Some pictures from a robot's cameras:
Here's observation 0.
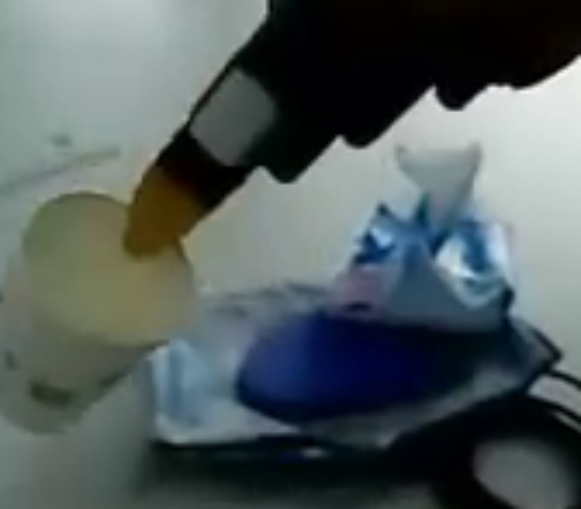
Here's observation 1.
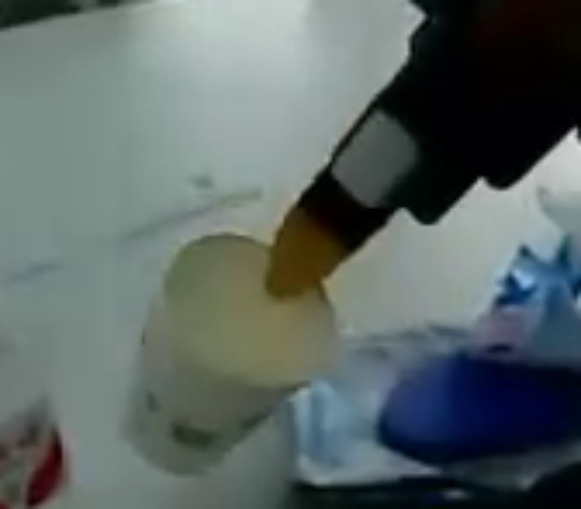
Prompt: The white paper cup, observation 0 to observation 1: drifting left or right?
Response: right

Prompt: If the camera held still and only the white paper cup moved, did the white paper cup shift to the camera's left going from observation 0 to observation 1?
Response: no

